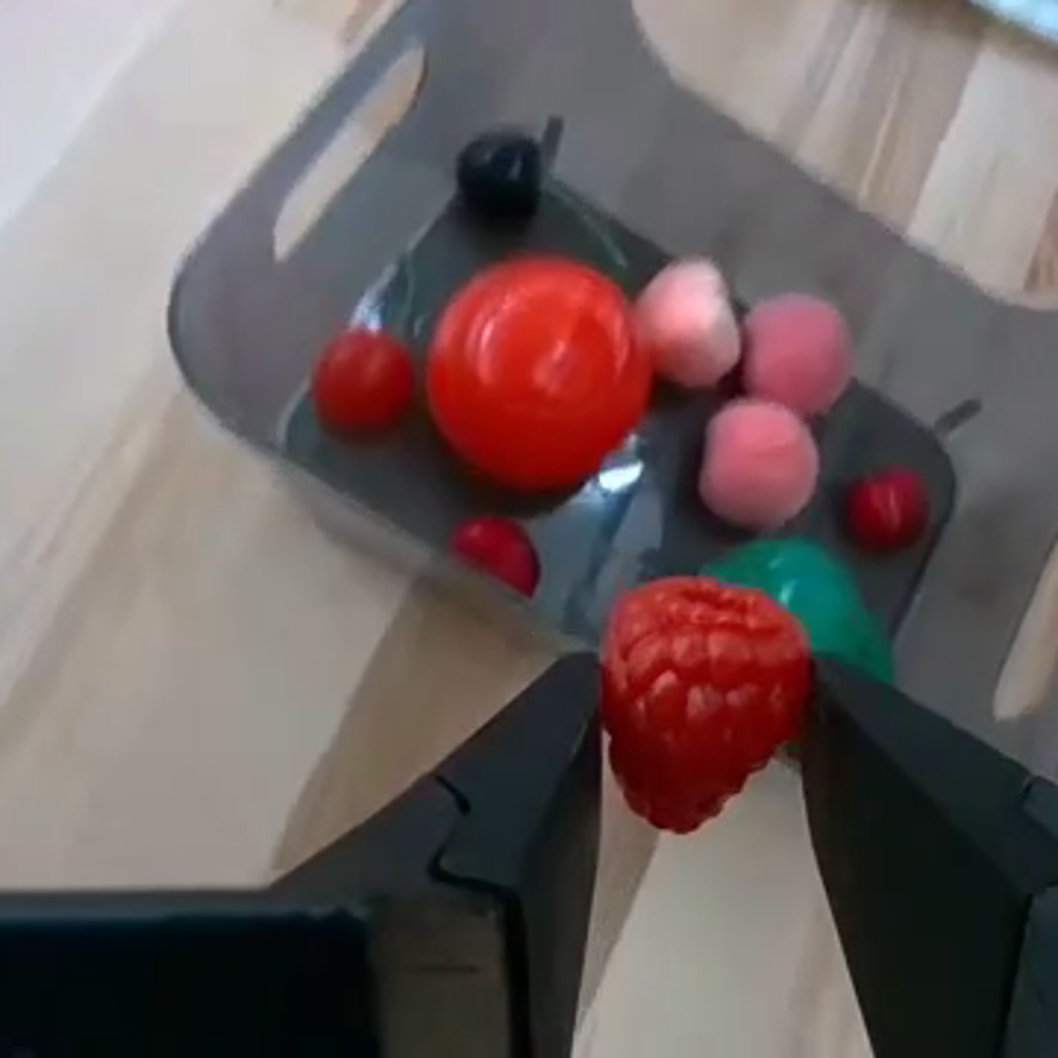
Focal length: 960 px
To move the red ball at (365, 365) farther from the middle of the picture, which way would it have to go, right or left?
Left

From the camera's view, the space between the red ball and the red berry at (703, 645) lies on which side of the red berry, left or right?
Left

Which direction, right or left, would you tug the red berry to get it nearer the middle of the image?
Left

